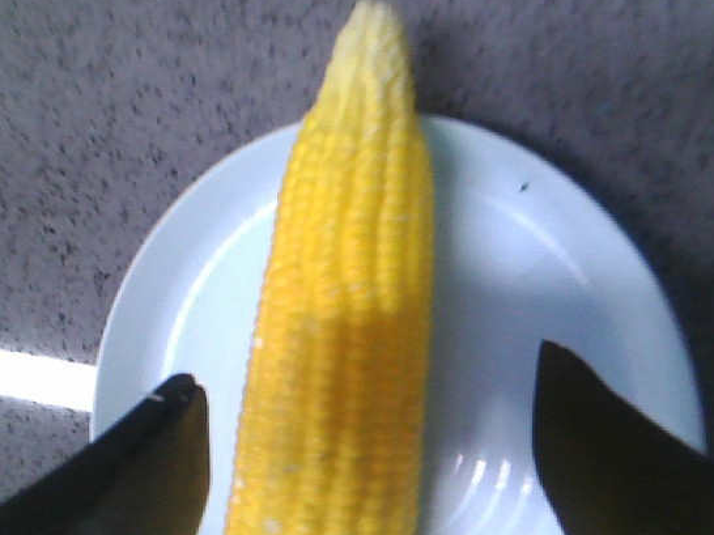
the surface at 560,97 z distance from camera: 7.4 in
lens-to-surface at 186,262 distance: 8.6 in
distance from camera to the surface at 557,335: 7.1 in
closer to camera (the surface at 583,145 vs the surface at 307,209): The surface at 307,209
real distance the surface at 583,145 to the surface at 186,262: 5.2 in
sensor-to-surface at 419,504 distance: 7.6 in
